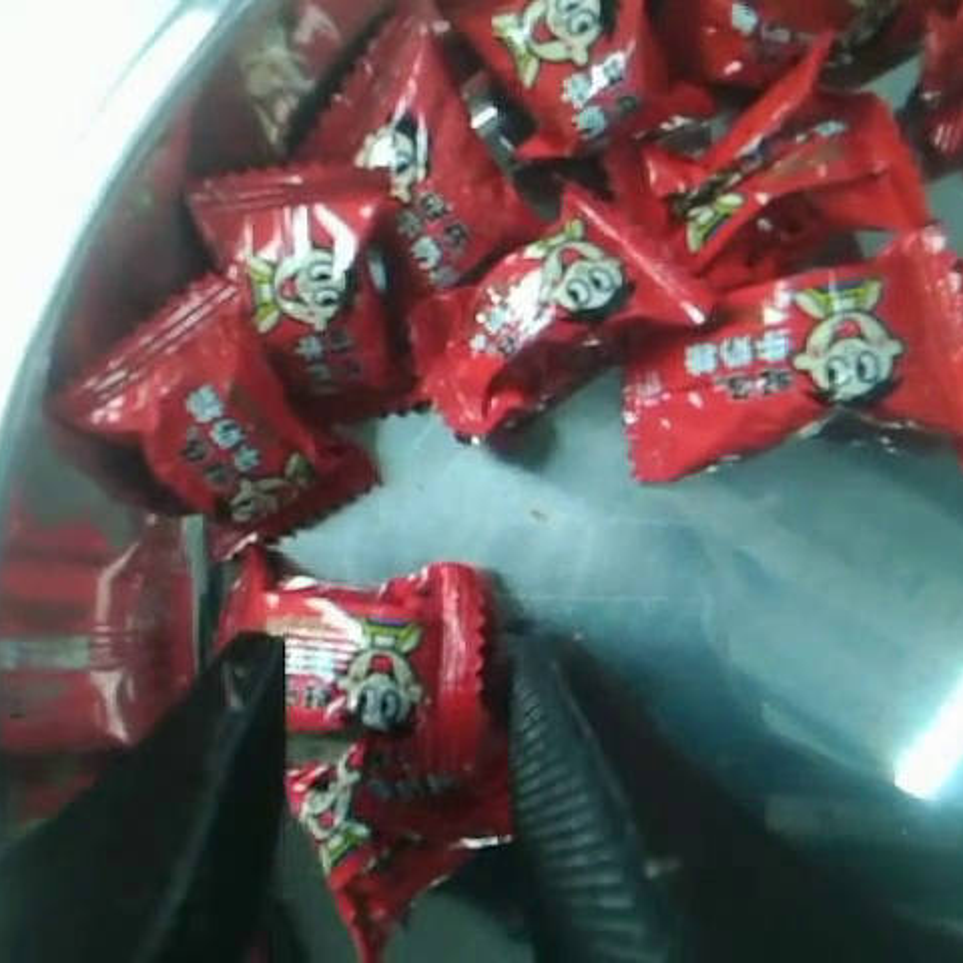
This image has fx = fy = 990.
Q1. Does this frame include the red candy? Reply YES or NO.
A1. YES

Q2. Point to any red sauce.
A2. not in this picture

